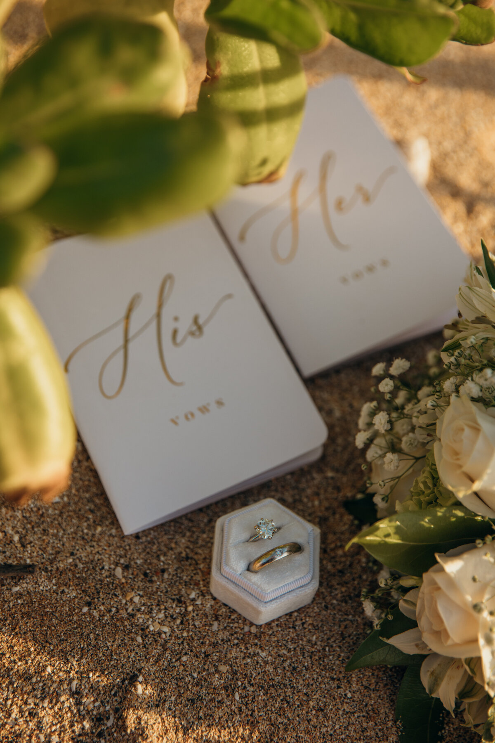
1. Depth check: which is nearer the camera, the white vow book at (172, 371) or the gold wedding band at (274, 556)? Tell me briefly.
The gold wedding band, I think.
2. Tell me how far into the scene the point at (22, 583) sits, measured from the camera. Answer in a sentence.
It's roughly 250 millimetres from the lens.
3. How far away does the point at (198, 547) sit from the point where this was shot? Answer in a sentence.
That's 271 millimetres.
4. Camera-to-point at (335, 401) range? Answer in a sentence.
It's 312 millimetres away.
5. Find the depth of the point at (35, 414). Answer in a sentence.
The point at (35, 414) sits about 146 millimetres away.
